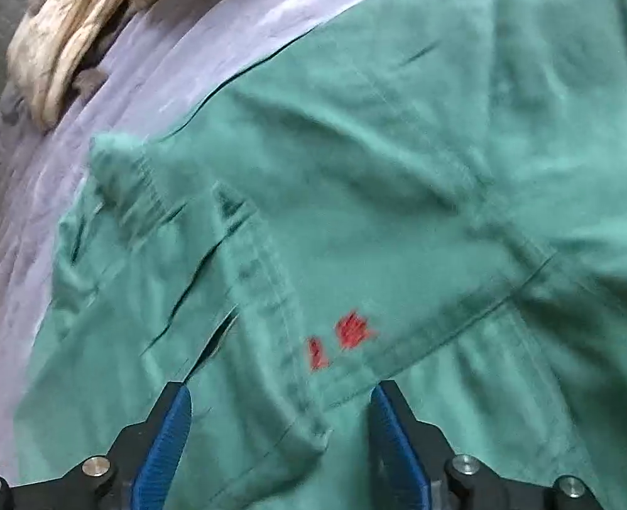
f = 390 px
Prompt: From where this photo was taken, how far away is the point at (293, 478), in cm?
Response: Its depth is about 13.4 cm.

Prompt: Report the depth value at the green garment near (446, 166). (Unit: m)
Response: It's 0.131 m away.

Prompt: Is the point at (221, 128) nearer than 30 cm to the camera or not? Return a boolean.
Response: true

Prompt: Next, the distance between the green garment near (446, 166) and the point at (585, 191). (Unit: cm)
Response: My estimate is 5.1 cm.

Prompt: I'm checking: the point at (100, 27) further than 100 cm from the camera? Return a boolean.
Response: false

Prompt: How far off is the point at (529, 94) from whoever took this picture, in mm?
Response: About 116 mm from the camera.

